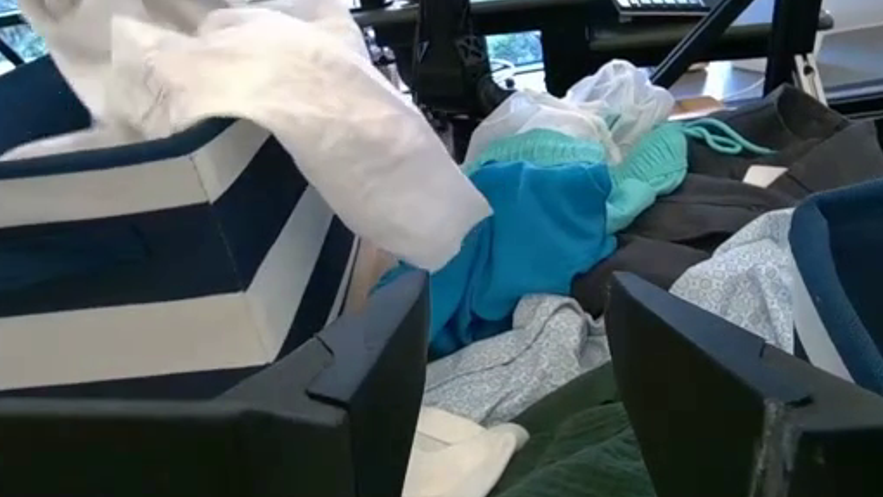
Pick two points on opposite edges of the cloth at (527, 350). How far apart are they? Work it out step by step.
True size ≈ 12.6 cm
Edges: (436, 406), (586, 316)
Apparent size = √((586 − 436)² + (406 − 316)²) = 175 px
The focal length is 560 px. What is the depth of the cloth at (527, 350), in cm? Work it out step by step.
Distance = focal length × true size / apparent size = 560 × 12.6 / 175 = 40.3 cm
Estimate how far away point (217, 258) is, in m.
0.311
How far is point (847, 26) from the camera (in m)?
3.279
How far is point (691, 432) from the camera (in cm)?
7.3
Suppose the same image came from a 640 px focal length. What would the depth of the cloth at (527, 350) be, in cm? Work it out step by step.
Distance = focal length × true size / apparent size = 640 × 12.6 / 175 = 46.1 cm
